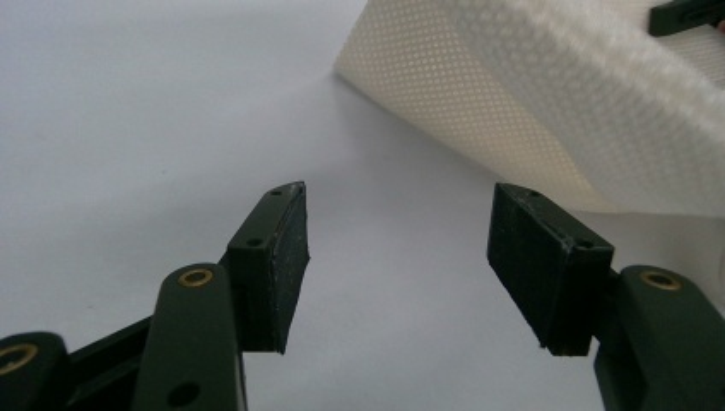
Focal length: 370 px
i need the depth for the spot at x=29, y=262 0.156 meters from the camera.
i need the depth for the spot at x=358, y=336 0.184 meters from the camera.
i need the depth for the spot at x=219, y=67 0.224 meters from the camera.
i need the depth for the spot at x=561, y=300 0.076 meters from the camera.
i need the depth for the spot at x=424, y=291 0.203 meters from the camera.
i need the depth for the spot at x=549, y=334 0.079 meters from the camera.
